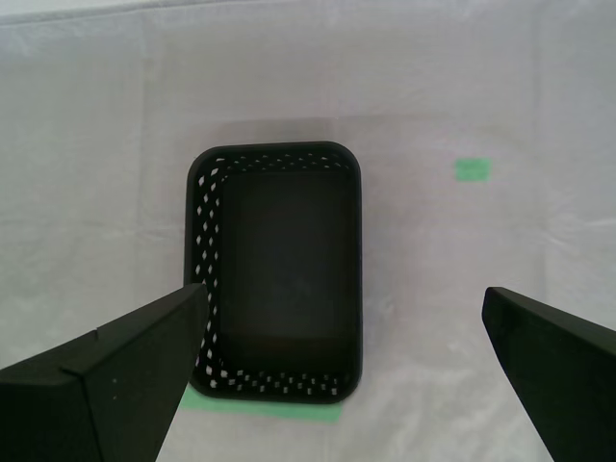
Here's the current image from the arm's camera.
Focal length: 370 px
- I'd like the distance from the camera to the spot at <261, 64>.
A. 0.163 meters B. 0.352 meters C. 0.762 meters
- B. 0.352 meters
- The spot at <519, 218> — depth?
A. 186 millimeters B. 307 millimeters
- B. 307 millimeters
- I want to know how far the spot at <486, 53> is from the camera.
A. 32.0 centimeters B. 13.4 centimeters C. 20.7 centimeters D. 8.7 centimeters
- A. 32.0 centimeters
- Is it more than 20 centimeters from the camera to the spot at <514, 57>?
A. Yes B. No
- A. Yes
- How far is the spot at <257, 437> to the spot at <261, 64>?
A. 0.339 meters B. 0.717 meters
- A. 0.339 meters
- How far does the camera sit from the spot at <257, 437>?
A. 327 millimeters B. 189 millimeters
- A. 327 millimeters
